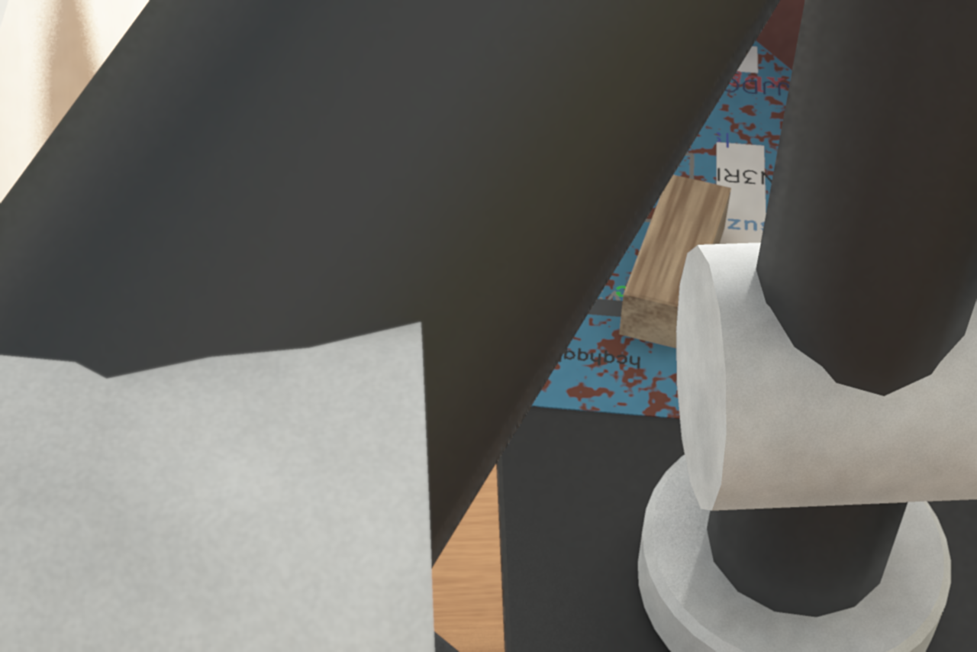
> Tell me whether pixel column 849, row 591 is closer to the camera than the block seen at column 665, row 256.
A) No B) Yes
B
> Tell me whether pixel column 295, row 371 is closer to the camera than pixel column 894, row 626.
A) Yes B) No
A
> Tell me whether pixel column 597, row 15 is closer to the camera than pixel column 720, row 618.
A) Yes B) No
A
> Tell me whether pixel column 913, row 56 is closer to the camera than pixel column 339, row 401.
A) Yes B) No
B
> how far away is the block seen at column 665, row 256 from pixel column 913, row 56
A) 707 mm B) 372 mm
B
